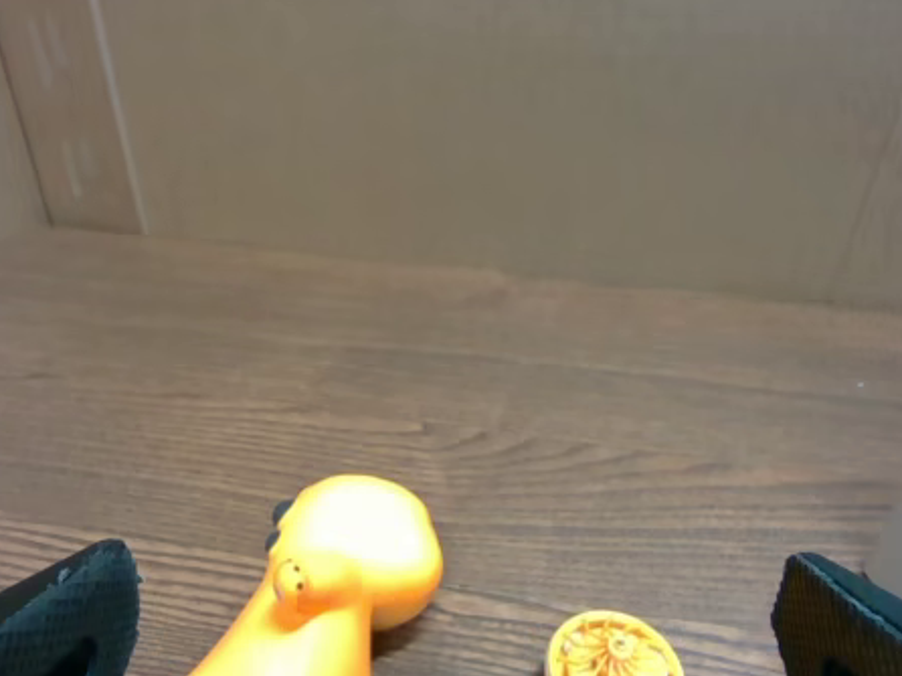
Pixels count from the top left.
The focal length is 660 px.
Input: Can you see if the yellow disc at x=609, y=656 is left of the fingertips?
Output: Nope.
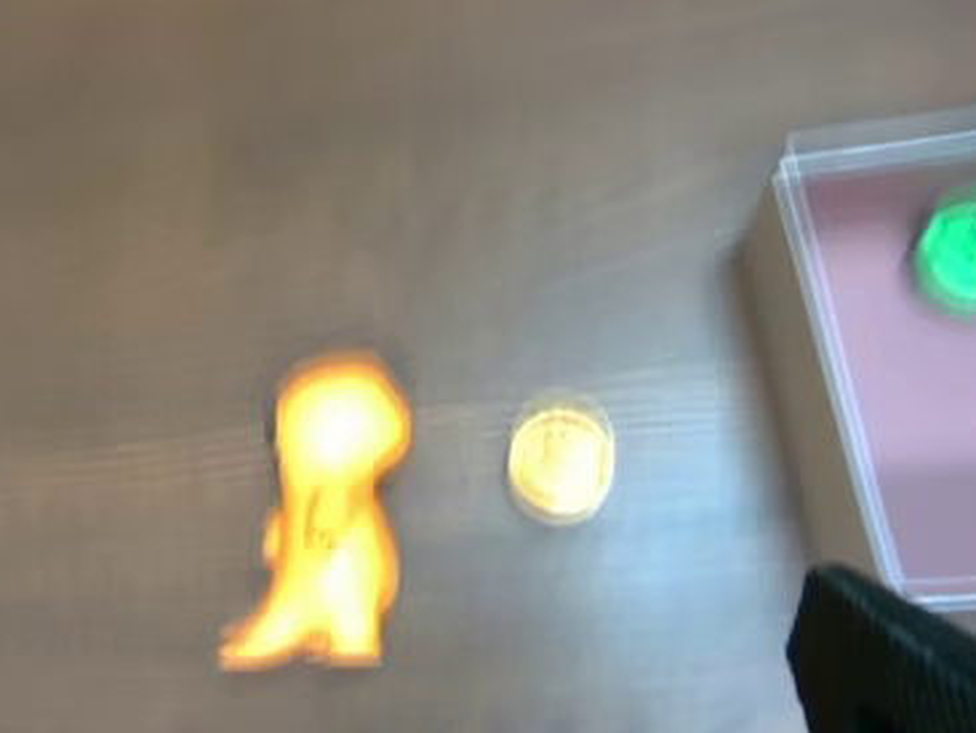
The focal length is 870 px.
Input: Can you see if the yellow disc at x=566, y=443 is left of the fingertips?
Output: Nope.
